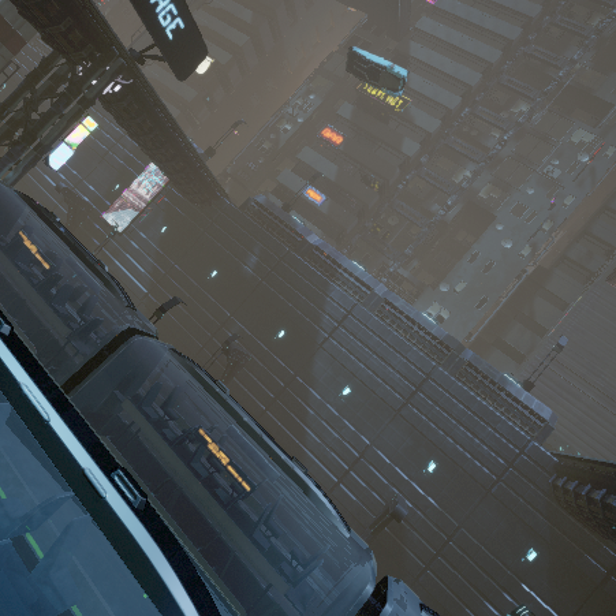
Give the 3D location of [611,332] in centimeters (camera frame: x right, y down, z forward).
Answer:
(2327, 181, 3572)

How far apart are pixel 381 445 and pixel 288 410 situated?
5812mm

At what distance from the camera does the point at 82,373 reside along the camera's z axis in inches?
439

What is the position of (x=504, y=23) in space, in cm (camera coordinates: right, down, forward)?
(1862, -2721, 4225)

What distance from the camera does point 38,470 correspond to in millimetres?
10362

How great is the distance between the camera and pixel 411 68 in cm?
4316

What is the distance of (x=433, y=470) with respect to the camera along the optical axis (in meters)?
25.1

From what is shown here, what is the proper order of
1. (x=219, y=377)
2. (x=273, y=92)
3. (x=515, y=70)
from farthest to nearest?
1. (x=273, y=92)
2. (x=515, y=70)
3. (x=219, y=377)

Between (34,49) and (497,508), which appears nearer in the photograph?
(497,508)

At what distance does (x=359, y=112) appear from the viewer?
139 feet

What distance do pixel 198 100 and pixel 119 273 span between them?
28.6 m

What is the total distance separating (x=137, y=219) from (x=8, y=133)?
12.7 meters

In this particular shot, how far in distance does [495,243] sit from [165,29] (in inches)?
1286

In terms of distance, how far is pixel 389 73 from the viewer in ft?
88.9

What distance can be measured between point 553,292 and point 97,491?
4290 cm

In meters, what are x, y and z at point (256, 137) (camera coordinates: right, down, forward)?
(-5.58, -17.98, 44.94)

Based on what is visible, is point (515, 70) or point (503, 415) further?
point (515, 70)

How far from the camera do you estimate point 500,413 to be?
25626 millimetres

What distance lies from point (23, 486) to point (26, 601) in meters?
1.46

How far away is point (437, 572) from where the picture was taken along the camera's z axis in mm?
23868

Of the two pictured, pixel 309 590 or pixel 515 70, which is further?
pixel 515 70

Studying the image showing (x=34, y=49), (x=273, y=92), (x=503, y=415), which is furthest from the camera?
(x=273, y=92)

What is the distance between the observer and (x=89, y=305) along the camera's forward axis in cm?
1343
